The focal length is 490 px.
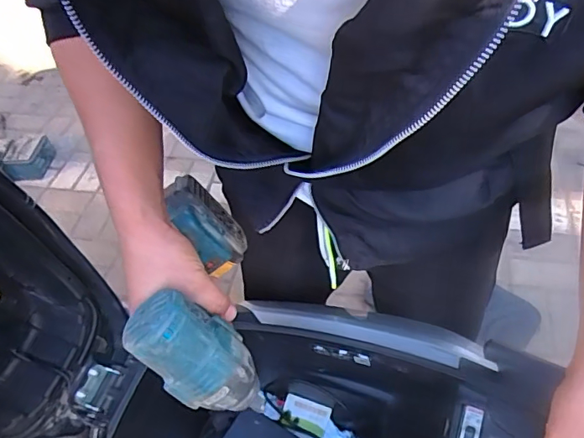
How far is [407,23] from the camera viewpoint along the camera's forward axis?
0.204m

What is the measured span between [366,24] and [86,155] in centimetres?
179.3

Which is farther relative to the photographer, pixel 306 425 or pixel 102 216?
pixel 102 216

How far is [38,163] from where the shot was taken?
5.712ft

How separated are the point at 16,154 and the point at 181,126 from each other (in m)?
1.650

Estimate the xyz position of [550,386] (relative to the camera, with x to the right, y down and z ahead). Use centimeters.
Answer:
(26.5, 17.2, 48.4)

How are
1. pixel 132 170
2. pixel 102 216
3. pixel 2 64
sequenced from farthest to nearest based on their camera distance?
1. pixel 2 64
2. pixel 102 216
3. pixel 132 170

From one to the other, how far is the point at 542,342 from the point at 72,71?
4.003 ft

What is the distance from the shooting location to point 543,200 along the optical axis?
473 millimetres

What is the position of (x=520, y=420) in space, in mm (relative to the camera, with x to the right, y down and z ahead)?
(231, 204, 477)

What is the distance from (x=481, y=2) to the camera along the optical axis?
0.633 feet

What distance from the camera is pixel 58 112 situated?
6.454 ft

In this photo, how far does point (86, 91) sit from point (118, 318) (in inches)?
16.52

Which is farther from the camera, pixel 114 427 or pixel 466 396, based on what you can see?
pixel 114 427

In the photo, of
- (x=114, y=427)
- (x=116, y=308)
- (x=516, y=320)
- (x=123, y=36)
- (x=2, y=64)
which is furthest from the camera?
(x=2, y=64)

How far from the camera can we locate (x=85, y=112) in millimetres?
423

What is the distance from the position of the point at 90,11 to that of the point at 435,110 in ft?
0.602

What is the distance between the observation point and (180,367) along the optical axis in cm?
37.4

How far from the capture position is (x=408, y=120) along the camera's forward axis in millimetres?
253

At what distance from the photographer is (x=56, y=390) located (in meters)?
0.657

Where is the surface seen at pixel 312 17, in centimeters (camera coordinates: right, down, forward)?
(1.2, -11.3, 27.2)

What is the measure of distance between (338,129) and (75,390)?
56.1 centimetres

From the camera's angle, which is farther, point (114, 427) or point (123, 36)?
point (114, 427)
